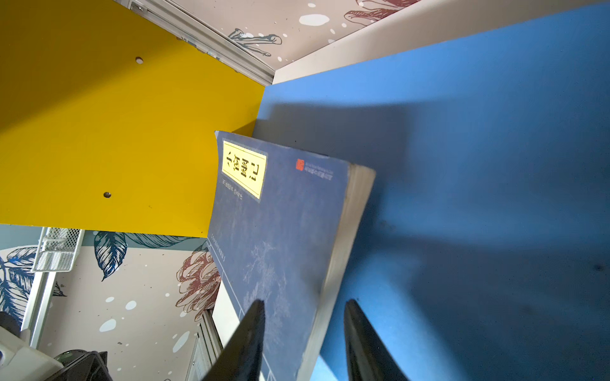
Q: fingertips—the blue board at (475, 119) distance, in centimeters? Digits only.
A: 10.8
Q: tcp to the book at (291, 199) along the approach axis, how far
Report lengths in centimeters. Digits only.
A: 4.7
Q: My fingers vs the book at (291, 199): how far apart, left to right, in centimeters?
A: left: 0.6
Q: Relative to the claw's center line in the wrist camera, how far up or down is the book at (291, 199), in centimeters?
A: up: 2.5
